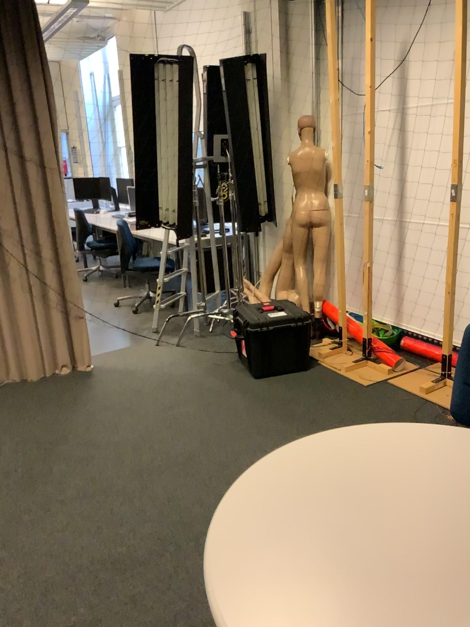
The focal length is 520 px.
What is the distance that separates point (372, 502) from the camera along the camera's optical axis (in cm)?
120

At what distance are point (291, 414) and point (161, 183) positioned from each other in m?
2.09

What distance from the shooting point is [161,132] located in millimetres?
3982

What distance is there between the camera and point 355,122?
344 cm

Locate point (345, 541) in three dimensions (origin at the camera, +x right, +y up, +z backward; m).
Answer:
(0.23, -0.49, -1.08)

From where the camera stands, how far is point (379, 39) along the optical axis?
11.6 ft

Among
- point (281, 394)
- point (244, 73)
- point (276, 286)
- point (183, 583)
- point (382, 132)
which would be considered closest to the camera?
point (183, 583)

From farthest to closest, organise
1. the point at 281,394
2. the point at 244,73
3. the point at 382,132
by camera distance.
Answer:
the point at 244,73 > the point at 382,132 > the point at 281,394

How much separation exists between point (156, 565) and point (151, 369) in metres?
2.00

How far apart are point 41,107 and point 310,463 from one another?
309 centimetres

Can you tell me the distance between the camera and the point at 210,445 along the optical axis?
2844mm

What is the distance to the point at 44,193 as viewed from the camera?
359cm

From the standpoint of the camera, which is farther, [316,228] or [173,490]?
[316,228]

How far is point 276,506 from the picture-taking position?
47.2 inches

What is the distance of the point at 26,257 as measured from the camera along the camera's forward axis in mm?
3631

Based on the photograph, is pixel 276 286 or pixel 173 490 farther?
pixel 276 286

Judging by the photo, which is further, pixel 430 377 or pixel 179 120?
pixel 179 120

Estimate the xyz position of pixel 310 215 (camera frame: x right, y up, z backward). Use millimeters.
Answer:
(612, 724, -4152)

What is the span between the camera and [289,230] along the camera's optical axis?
4348 mm

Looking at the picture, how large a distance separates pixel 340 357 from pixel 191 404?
120cm

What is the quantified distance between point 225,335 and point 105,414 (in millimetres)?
1561

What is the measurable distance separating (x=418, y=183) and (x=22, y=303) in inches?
112

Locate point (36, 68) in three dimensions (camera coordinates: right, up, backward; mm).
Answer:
(-1290, 1556, -3416)
